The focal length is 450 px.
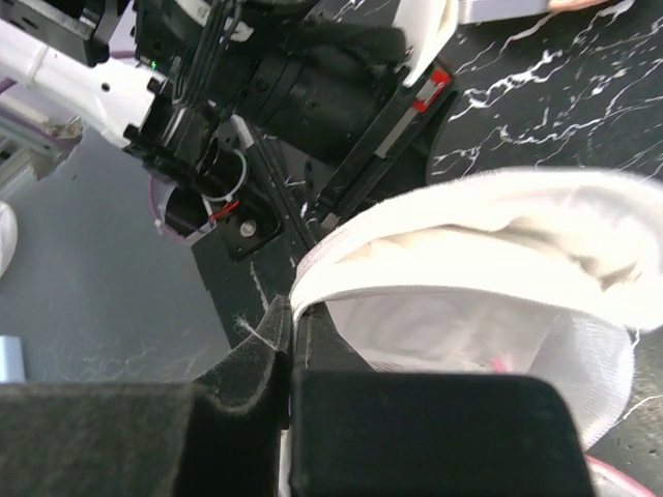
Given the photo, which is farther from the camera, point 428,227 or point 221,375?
point 428,227

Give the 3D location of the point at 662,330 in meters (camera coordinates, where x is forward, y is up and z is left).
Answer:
(0.316, -0.058, -0.232)

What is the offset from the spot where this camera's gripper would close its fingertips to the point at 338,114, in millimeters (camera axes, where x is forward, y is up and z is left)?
(66, 83, -14)

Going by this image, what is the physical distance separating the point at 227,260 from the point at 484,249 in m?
0.38

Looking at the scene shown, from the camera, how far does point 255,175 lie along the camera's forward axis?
511mm

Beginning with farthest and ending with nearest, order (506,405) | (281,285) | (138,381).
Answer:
(138,381) → (281,285) → (506,405)

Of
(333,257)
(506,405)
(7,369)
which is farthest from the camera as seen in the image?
(7,369)

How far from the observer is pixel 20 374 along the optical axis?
568mm

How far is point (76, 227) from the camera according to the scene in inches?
24.58

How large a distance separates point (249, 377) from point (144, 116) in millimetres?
368

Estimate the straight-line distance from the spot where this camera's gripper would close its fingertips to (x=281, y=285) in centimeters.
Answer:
31.1

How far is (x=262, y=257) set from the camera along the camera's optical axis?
1.566ft

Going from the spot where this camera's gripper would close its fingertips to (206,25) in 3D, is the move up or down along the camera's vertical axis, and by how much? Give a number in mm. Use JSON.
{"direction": "up", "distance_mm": 104}

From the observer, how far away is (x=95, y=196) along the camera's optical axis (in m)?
0.63

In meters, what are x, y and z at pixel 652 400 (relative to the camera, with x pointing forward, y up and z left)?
(0.306, -0.103, -0.218)

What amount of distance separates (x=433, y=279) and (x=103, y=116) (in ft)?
1.14

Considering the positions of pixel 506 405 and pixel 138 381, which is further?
pixel 138 381

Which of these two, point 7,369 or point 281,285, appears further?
point 7,369

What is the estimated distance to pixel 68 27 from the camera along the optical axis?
183mm

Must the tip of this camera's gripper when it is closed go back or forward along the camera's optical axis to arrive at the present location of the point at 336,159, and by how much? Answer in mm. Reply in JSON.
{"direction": "forward", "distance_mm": 87}

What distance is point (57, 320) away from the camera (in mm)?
581

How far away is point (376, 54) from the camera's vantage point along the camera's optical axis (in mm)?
198

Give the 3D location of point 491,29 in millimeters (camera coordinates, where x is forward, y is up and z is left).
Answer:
(448, 217, -159)

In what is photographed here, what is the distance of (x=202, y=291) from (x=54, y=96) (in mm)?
233

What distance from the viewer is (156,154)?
397mm

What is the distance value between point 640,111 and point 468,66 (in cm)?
15.5

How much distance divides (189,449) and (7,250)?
753 millimetres
